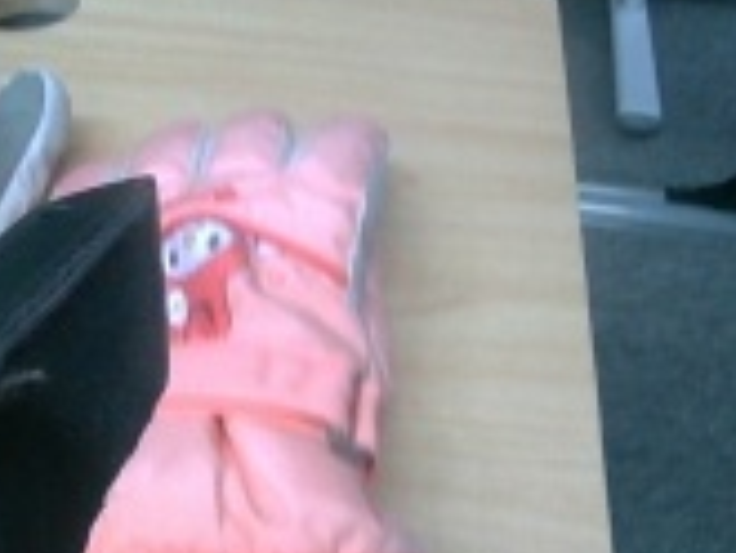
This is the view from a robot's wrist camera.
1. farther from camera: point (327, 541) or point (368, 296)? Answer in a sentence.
Of point (327, 541) and point (368, 296), the one farther from the camera is point (368, 296).
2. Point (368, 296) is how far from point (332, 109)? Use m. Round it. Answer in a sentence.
Point (368, 296) lies at a distance from point (332, 109) of about 0.14 m.
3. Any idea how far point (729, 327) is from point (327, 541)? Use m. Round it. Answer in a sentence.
Taking depth into account, point (729, 327) and point (327, 541) are 1.04 m apart.
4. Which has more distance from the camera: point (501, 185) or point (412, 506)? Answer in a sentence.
Of the pair point (412, 506) and point (501, 185), the one farther out is point (501, 185).
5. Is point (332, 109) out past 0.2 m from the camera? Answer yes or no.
yes
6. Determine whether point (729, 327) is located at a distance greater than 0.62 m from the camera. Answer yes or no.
yes
